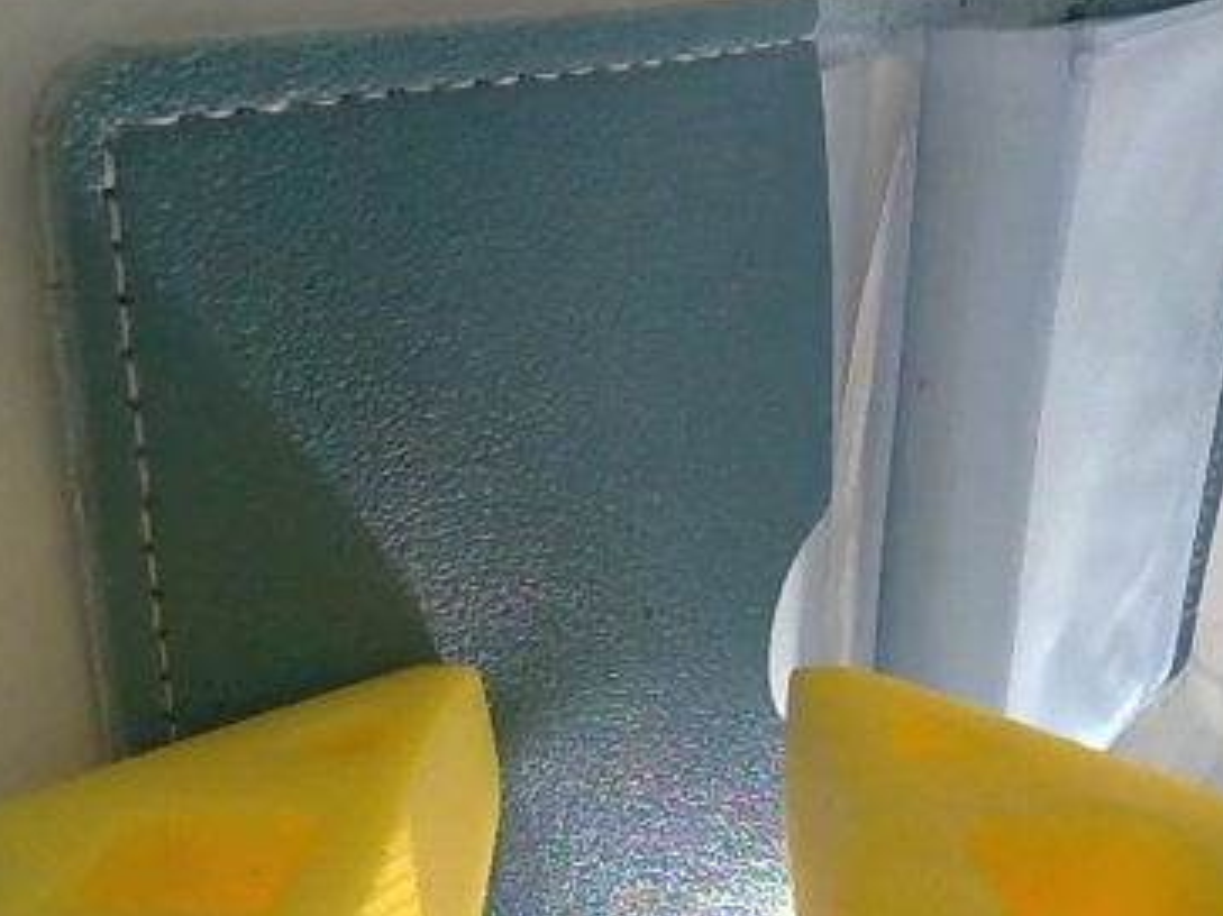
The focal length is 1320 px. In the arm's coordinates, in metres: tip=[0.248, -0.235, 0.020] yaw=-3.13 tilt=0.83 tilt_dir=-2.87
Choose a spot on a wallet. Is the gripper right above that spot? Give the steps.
Wallet: pixel (456, 365)
Spot straight below the gripper: (545, 683)
Gap right in the picture ≈ -0.007 m
Gap up in the picture ≈ 0.028 m
Picture right, in the arm's axes = (cos(yaw), sin(yaw)) = (cos(-3.13), sin(-3.13)) = (-1.000, -0.012)
Picture up, in the arm's axes = (-sin(yaw), cos(yaw)) = (0.012, -1.000)
Move = gap right × picture right + gap up × picture up = -0.007 × (-1.000, -0.012) + 0.028 × (0.012, -1.000) = (0.007, -0.028) m
Goal = tip + move = (0.248, -0.235) + (0.007, -0.028) = (0.255, -0.263) m
Distance to move = √(0.007² + (-0.028)²) = 0.029 m
Lined up (within 0.02 m)? 0.029 ≥ 0.02, so no
